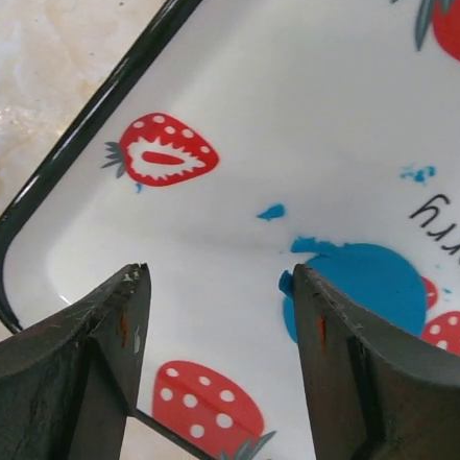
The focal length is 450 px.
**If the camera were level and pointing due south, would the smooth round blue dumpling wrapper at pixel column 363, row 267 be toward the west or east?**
west

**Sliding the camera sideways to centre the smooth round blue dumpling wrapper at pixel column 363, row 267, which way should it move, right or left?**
right

